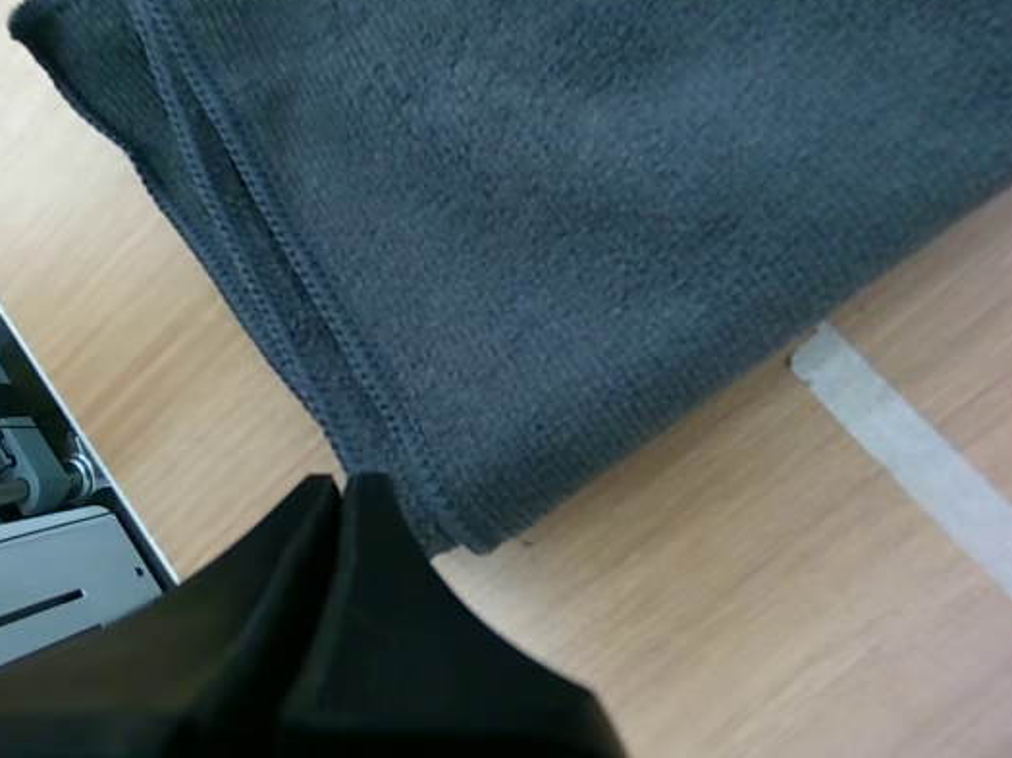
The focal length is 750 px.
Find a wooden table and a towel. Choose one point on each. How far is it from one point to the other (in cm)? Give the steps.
Wooden table: pixel (714, 602), depth: about 14.9 cm
Towel: pixel (579, 122), depth: about 14.5 cm
Offset in the image plane: about 9.9 cm
Depth offset = 14.9 - 14.5 = 0.4 cm
Distance = sqrt(offset in the image plane^2 + depth offset^2) = sqrt(9.9^2 + 0.4^2) = 9.9 cm
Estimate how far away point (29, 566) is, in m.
0.683
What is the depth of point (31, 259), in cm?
20.5
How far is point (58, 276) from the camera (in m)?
0.202
